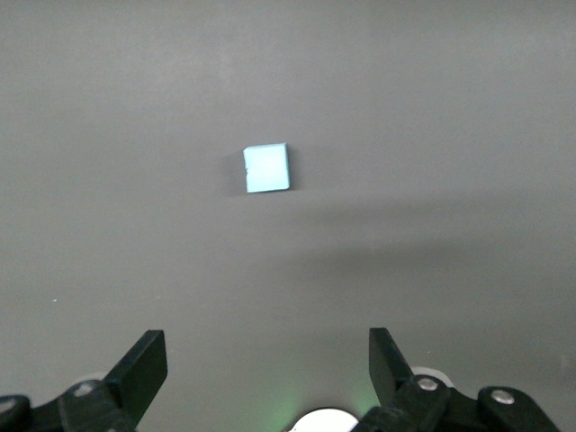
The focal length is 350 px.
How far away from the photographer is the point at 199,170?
563 millimetres

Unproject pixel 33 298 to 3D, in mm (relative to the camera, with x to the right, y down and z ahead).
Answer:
(-465, 142, 625)

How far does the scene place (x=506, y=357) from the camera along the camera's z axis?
65.4 cm

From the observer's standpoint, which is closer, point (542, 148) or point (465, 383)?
point (542, 148)

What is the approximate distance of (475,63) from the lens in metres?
0.52

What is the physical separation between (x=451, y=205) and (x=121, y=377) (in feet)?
1.86

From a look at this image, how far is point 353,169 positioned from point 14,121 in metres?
0.54

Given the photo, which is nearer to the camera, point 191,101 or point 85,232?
point 191,101

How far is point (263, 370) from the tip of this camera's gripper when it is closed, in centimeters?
55.0

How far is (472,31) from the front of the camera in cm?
50.4

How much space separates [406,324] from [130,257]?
0.51m

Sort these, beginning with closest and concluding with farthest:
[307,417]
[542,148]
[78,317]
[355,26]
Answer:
1. [355,26]
2. [542,148]
3. [78,317]
4. [307,417]

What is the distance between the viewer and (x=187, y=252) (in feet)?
1.97

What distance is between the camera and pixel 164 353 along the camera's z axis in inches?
6.12

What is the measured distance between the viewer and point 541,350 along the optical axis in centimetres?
64.9

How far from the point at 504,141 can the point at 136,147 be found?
22.97 inches

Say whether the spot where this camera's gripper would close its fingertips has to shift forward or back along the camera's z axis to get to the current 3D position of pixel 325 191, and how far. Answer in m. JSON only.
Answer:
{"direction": "forward", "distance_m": 0.406}

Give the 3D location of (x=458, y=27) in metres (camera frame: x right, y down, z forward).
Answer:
(0.244, -0.280, 0.503)

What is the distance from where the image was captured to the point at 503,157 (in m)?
0.55

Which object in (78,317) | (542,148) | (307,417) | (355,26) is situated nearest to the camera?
(355,26)

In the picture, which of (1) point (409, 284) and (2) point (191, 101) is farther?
(1) point (409, 284)

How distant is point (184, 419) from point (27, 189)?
0.52 metres

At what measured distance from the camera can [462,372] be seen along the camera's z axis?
2.173 feet

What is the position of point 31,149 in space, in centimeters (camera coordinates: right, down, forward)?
(-41.5, -11.2, 55.4)

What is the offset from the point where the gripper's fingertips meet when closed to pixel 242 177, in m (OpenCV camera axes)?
(-0.068, -0.130, 0.401)

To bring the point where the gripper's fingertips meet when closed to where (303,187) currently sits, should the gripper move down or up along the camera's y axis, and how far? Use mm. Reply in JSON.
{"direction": "up", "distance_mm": 115}

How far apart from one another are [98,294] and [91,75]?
37.0 centimetres
